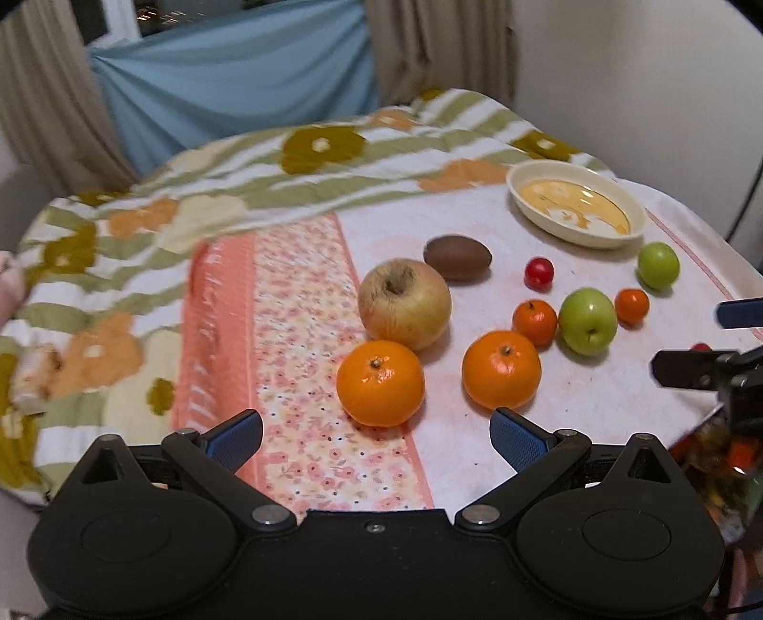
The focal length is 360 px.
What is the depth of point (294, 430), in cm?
25.4
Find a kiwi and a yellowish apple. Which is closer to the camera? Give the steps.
Kiwi: pixel (457, 257), depth ≈ 32.0 cm
Yellowish apple: pixel (404, 303), depth ≈ 25.2 cm
Compare the depths: 25.2 < 32.0
Closer to the camera: yellowish apple
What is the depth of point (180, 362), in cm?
24.1
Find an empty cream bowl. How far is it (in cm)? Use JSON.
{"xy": [524, 183], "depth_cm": 43.7}
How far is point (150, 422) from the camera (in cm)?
47.4
